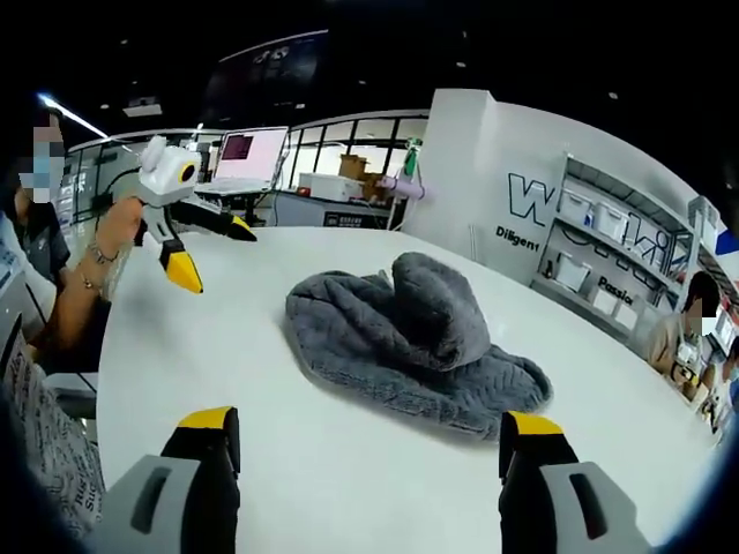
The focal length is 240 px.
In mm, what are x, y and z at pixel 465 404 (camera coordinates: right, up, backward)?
(96, -108, -213)

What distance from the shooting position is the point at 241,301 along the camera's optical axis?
1.066ft

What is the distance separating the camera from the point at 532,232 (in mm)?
2322

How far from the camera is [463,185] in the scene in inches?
101.95

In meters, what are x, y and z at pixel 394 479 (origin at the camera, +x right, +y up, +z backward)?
(0.019, -0.142, -0.149)

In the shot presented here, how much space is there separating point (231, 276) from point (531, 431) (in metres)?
0.456

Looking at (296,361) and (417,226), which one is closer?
(296,361)

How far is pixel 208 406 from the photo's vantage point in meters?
0.162

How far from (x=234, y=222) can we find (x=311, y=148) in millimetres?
6139

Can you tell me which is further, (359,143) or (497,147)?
(359,143)

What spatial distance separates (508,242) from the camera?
2.537 m

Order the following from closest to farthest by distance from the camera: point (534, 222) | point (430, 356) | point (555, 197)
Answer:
point (430, 356) < point (555, 197) < point (534, 222)

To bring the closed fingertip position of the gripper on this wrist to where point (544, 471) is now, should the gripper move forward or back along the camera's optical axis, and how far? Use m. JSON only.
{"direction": "back", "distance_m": 0.081}

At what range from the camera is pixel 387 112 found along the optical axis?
3.560 m

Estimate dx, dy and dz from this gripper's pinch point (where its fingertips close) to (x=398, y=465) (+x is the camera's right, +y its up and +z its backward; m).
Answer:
(0.012, -0.081, -0.034)

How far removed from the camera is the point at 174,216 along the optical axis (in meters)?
0.222

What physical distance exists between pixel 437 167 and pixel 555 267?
1.870 m

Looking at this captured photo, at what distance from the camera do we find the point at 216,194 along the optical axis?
567 millimetres

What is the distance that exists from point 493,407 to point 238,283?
16.35 inches

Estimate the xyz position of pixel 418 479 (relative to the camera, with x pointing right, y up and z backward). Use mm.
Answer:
(39, -145, -151)

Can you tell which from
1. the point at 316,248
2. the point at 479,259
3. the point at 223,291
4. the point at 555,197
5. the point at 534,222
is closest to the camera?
the point at 223,291

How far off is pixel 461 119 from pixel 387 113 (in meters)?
1.855

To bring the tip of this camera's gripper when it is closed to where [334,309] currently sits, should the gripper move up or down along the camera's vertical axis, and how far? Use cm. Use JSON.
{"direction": "up", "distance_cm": 3.9}

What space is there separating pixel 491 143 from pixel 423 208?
1289 millimetres

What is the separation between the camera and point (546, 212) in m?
2.159

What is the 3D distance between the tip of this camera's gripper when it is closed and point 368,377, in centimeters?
10.5
